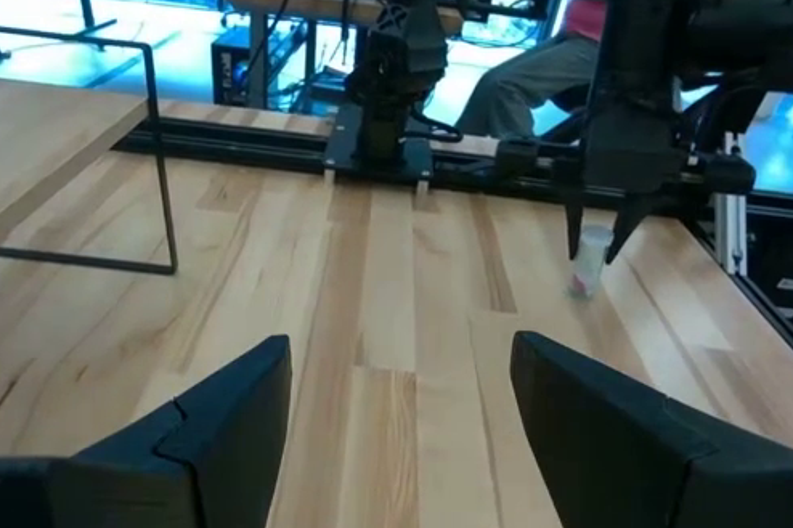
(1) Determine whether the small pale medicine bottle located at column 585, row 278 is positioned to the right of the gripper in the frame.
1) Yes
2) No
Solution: 1
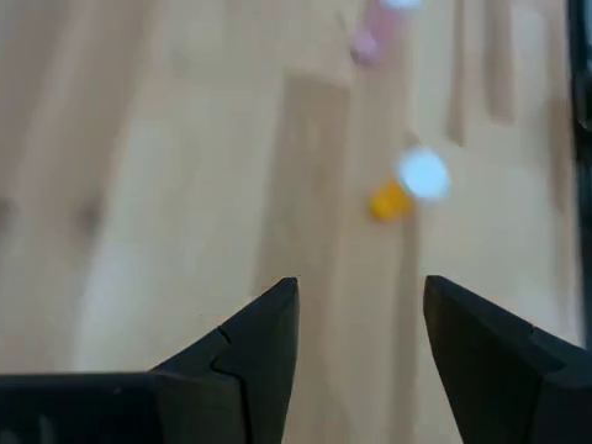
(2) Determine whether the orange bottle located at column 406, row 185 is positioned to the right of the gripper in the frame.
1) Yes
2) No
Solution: 1
